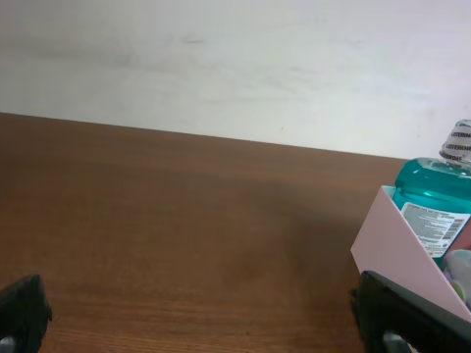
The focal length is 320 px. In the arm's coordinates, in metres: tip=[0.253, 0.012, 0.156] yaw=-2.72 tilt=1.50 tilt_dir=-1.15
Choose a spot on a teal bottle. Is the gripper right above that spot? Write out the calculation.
Teal bottle: at (445, 187)
Going straight down, the gripper lands: below the image
Offset right in the image ≈ 0.218 m
Offset up in the image ≈ 0.170 m
Image right, in the arm's axes = (cos(yaw), sin(yaw)) = (cos(-2.72), sin(-2.72)) = (-0.912, -0.409)
Image up, in the arm's axes = (-sin(yaw), cos(yaw)) = (0.409, -0.912)
Move = offset right × image right + offset up × image up = 0.218 × (-0.912, -0.409) + 0.170 × (0.409, -0.912) = (-0.129, -0.244) m
Target = tip + move = (0.253, 0.012) + (-0.129, -0.244) = (0.124, -0.232) m
Length of the move = √((-0.129)² + (-0.244)²) = 0.276 m
Lined up (within 0.02 m)? 0.276 ≥ 0.02, so no
